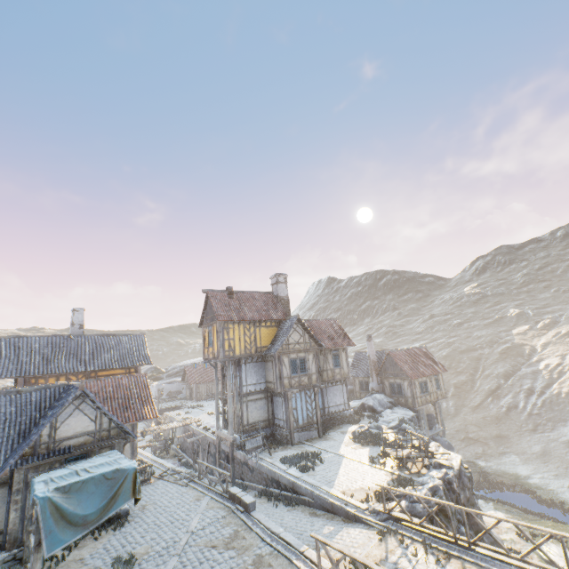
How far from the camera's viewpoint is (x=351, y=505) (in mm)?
12859

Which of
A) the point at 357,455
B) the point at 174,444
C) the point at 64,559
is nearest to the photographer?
the point at 64,559

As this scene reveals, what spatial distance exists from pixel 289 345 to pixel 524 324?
72.5 metres

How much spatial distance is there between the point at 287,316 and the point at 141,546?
1945cm

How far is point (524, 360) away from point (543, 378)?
26.8 ft

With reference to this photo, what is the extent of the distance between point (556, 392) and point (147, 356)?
56.5 metres

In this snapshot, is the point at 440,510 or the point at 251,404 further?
the point at 251,404

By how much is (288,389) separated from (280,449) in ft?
13.9

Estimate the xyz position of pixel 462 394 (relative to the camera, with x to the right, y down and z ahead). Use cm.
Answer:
(3237, 1994, 5166)

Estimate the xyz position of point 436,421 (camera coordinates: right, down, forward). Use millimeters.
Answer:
(17602, 15857, 32844)

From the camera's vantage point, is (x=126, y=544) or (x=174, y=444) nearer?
(x=126, y=544)

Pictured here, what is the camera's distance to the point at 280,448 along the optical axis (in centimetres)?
2147

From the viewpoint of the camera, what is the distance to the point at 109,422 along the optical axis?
14609 millimetres

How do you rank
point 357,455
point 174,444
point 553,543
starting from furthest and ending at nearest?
point 174,444 > point 553,543 > point 357,455

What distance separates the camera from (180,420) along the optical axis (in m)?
34.2

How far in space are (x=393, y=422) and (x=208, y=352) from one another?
672 inches

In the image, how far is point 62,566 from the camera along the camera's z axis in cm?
1068

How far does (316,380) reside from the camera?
80.6 feet

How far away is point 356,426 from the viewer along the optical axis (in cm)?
2548

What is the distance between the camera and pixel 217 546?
11.1 metres

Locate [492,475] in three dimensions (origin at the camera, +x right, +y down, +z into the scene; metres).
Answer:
(24.76, 22.64, 33.78)

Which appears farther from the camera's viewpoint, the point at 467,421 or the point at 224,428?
the point at 467,421

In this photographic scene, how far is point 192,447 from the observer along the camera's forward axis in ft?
92.2
